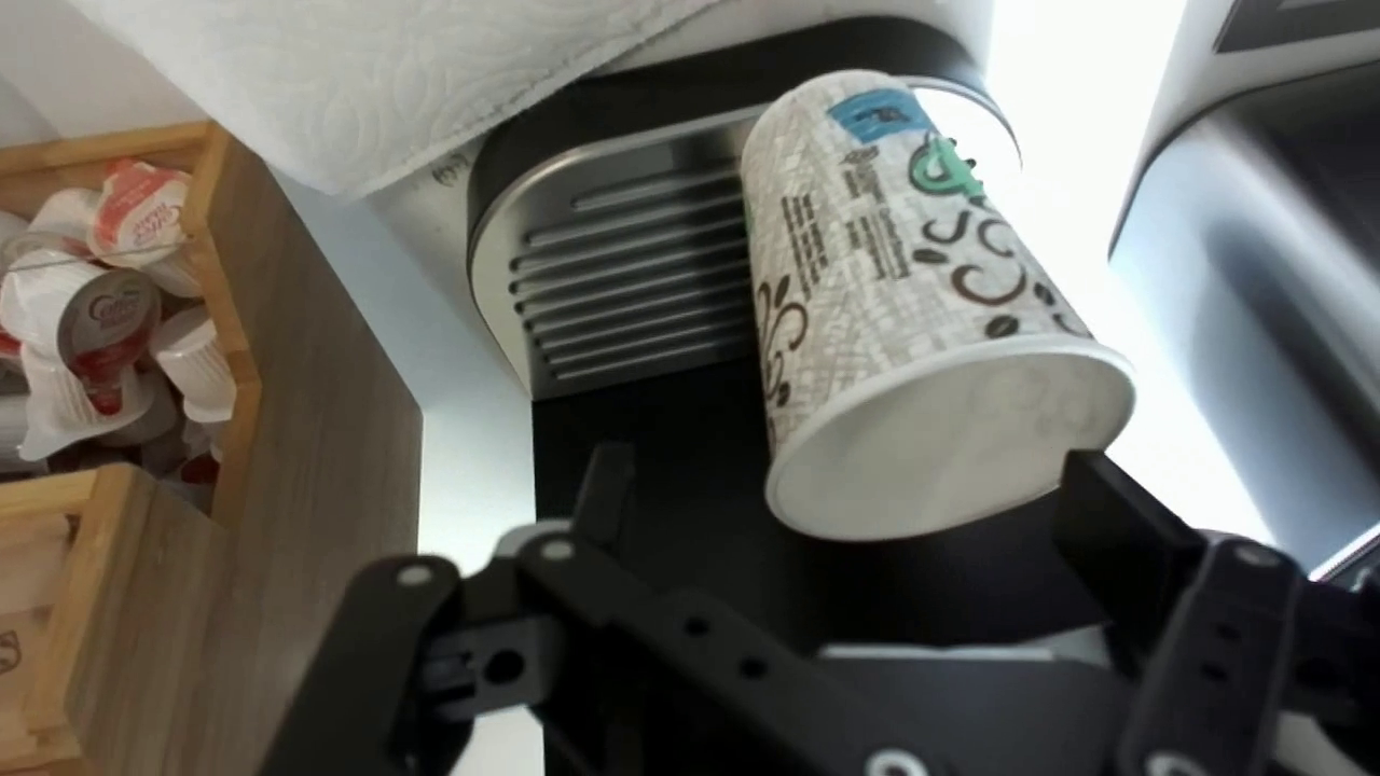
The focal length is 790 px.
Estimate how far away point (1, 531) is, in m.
0.175
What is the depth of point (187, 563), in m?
0.190
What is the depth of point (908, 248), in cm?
17.7
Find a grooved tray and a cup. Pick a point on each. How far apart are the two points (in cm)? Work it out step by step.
Grooved tray: at (636, 280), depth ≈ 28.6 cm
Cup: at (863, 237), depth ≈ 18.4 cm
Gap in the image plane ≈ 6.0 cm
Depth gap = 28.6 - 18.4 = 10.2 cm
Distance = √(gap in the image plane² + depth gap²) = √(6.0² + 10.2²) = 11.8 cm
